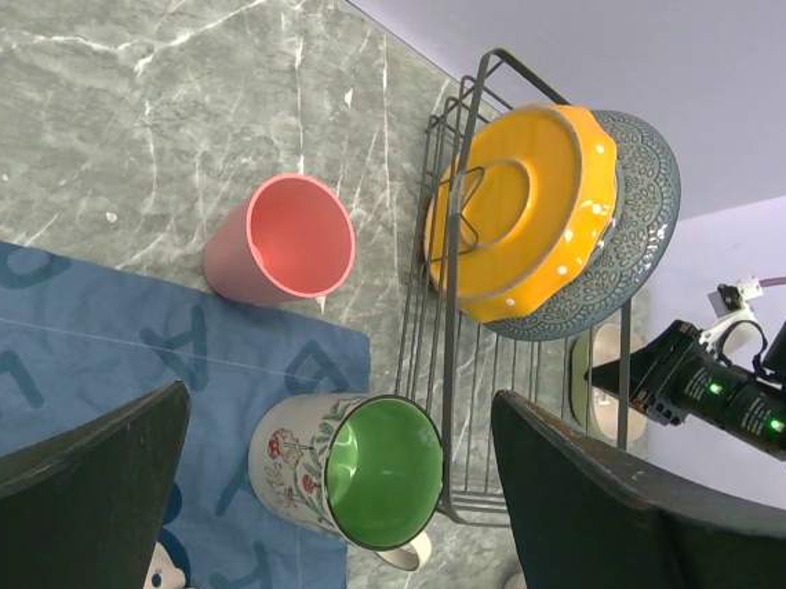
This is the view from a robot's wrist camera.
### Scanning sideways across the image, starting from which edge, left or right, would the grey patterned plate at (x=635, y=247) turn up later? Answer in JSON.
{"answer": "left"}

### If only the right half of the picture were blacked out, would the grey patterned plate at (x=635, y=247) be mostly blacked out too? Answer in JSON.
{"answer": "yes"}

